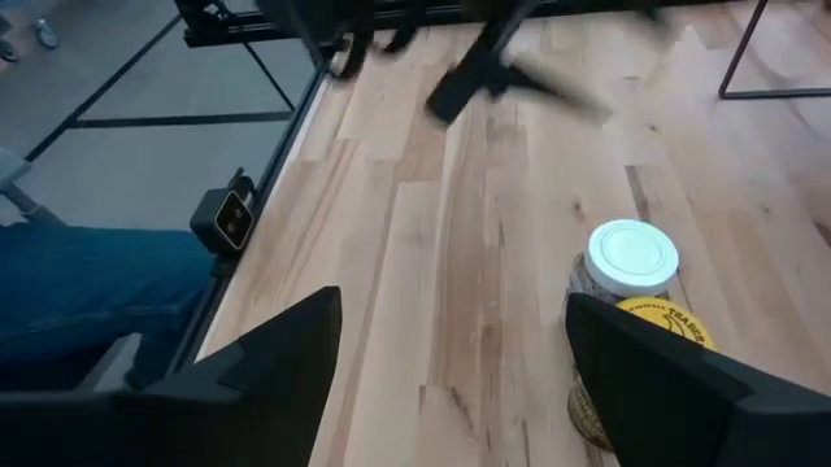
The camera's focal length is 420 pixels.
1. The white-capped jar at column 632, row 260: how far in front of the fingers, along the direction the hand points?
about 10.5 centimeters
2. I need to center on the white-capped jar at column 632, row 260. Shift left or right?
right
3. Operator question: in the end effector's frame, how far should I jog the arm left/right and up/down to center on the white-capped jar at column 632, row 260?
right: 10.2 centimeters / down: 3.2 centimeters
